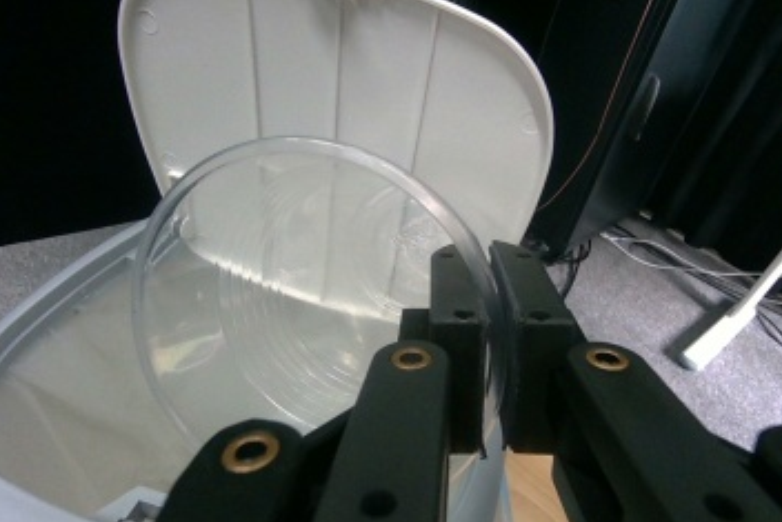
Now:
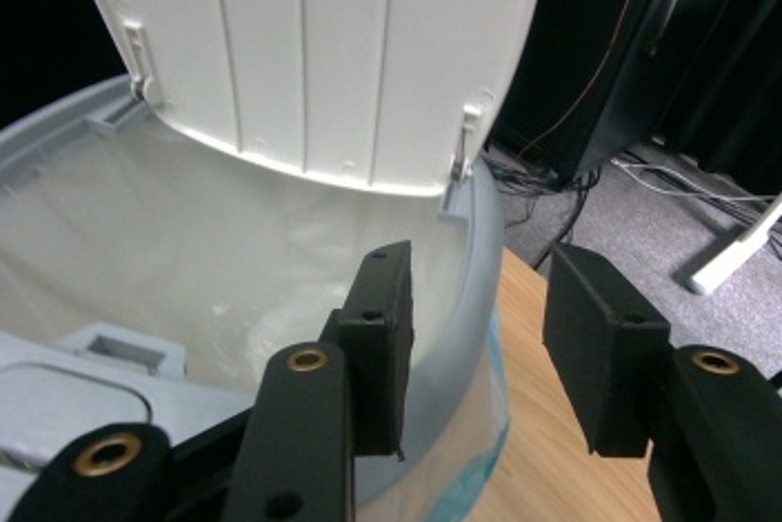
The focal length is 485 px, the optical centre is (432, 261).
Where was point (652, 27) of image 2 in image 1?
[636, 115]
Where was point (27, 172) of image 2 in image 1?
[71, 311]
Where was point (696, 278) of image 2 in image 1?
[687, 353]
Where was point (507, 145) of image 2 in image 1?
hidden
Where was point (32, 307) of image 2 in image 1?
[58, 439]
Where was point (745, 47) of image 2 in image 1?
[723, 132]
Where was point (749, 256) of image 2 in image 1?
[738, 331]
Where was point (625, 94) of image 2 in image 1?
[613, 174]
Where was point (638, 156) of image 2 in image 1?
[627, 230]
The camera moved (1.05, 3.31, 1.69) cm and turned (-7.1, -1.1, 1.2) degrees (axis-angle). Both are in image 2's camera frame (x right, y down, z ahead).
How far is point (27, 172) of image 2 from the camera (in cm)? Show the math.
In image 1: (71, 311)
Lens distortion: small
With the camera's turn undone = (71, 311) rotated by (7.1, 1.1, -1.2) degrees = (88, 258)
Parallax in y = 258 − 172 = 86 px
Pixels from centre = 258 − 261 = -3 px
Depth = (focal length × move down − pixels from centre × move ahead) ÷ parallax = (485 × 3.31 − (-3) × 1.69) ÷ 86 = (1605.35 − (-5.07)) ÷ 86 = 1610.42 ÷ 86 = 18.7 cm
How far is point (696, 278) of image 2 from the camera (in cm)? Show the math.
In image 1: (687, 353)
Lens distortion: small
With the camera's turn undone = (687, 353) rotated by (7.1, 1.1, -1.2) degrees = (696, 287)
Parallax in y = 287 − 278 = 9 px, too small to triangulate
Depth by eye ≈ 146.8 cm
